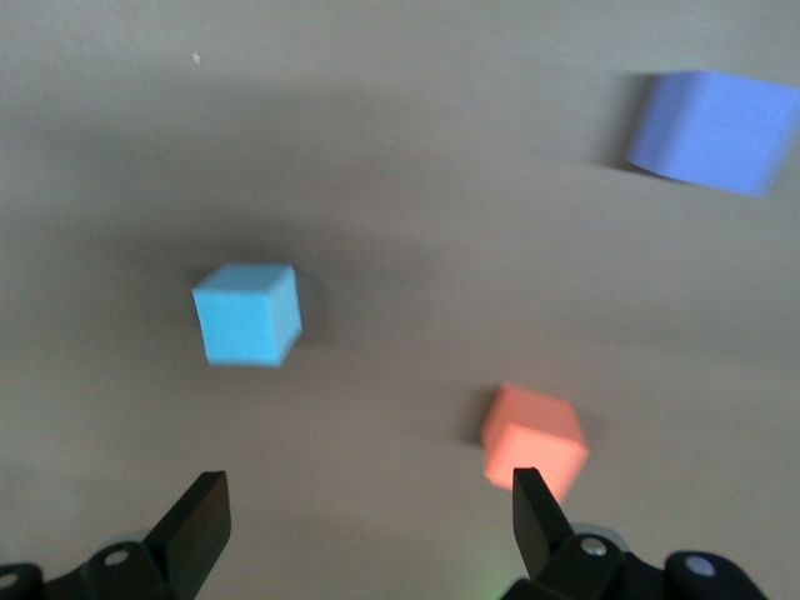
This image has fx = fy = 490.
The plain orange block located at column 531, row 430, when compared with the blue block located at column 718, row 130 in the photo, sits on the left.
best vertical move in the frame to get closer to the blue block located at column 718, row 130: up
the on-screen vertical direction for getting the blue block located at column 718, row 130 to the plain orange block located at column 531, row 430 is down
